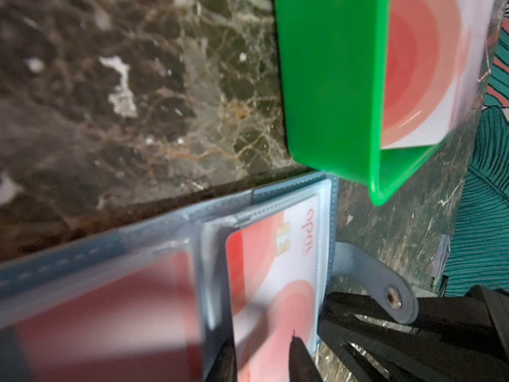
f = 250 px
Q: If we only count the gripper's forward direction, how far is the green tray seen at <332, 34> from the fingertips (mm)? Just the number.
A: 16
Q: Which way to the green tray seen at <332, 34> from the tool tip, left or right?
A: right
